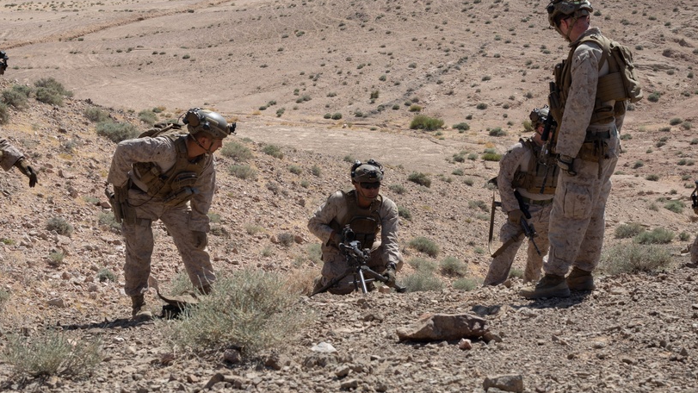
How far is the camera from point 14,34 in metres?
45.1

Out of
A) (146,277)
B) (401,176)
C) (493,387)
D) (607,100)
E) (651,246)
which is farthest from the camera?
(401,176)

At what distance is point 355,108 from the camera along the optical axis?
3253 centimetres

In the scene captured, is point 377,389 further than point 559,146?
No

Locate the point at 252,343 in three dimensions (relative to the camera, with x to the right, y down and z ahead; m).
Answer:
(-0.57, 0.86, 4.95)

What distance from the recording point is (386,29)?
44.0 meters

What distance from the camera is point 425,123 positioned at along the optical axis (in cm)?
2937

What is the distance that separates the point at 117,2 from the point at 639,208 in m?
45.1

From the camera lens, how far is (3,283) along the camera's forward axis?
8.34 meters

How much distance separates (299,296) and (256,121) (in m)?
23.2

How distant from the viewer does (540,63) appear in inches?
1423

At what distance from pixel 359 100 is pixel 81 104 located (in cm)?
1822

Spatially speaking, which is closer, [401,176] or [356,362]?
[356,362]

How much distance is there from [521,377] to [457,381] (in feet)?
1.21

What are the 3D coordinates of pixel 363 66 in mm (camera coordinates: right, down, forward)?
(661, -5848, 37880)

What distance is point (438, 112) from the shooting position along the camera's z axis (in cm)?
3176

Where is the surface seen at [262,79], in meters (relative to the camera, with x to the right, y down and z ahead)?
(-3.87, -5.20, 37.48)

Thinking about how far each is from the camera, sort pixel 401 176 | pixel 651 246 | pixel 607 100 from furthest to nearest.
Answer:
pixel 401 176 → pixel 651 246 → pixel 607 100

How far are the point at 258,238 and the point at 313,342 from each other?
23.9ft

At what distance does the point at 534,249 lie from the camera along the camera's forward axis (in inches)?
320

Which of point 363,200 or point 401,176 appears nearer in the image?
point 363,200

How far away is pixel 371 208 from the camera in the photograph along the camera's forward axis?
772 centimetres

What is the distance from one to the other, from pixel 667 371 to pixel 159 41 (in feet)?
140
